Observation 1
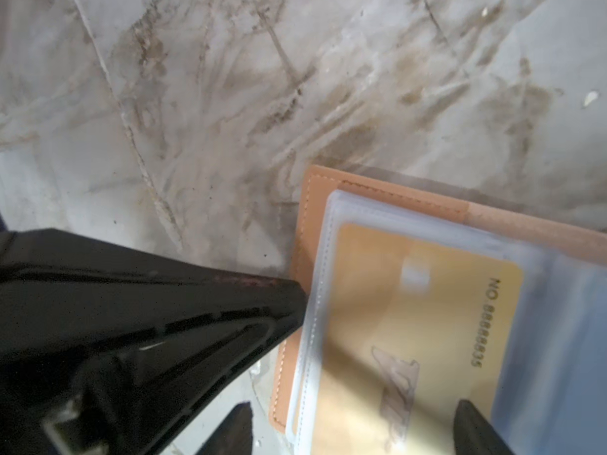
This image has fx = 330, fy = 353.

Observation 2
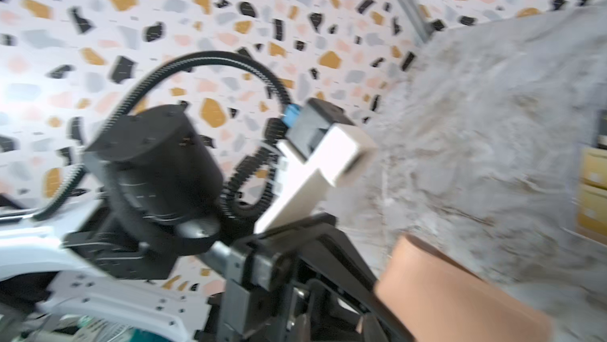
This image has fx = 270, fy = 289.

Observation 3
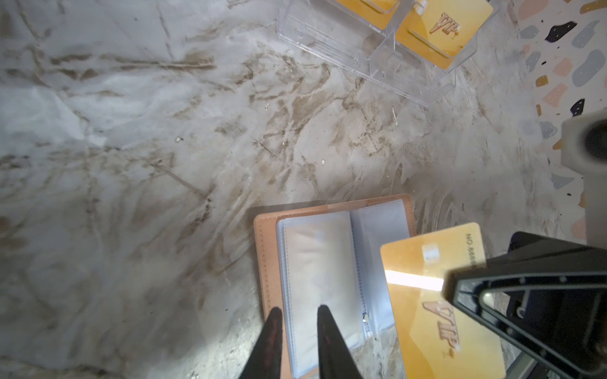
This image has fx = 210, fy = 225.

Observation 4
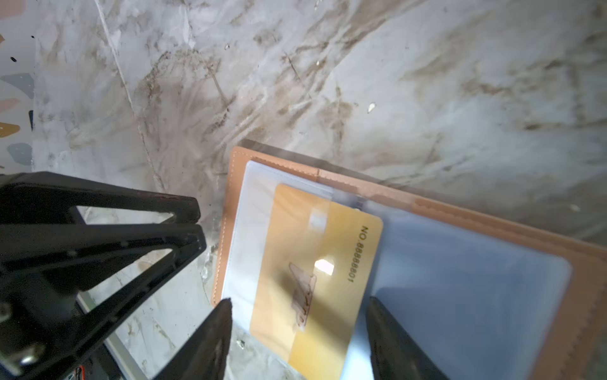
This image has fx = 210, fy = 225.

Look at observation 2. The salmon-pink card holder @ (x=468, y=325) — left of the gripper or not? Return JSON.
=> {"answer": false}
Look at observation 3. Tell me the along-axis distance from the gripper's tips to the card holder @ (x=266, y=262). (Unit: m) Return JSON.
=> {"answer_m": 0.040}
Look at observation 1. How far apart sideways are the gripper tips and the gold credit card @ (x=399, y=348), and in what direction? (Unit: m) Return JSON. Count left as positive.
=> {"left_m": -0.014}
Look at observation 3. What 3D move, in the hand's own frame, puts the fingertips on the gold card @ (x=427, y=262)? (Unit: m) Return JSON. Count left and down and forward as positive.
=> {"left_m": -0.070, "down_m": -0.005, "forward_m": 0.027}
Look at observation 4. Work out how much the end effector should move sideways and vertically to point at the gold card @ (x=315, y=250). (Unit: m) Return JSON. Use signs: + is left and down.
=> {"left_m": -0.007, "down_m": -0.018}
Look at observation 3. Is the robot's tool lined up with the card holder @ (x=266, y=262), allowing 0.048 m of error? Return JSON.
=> {"answer": true}
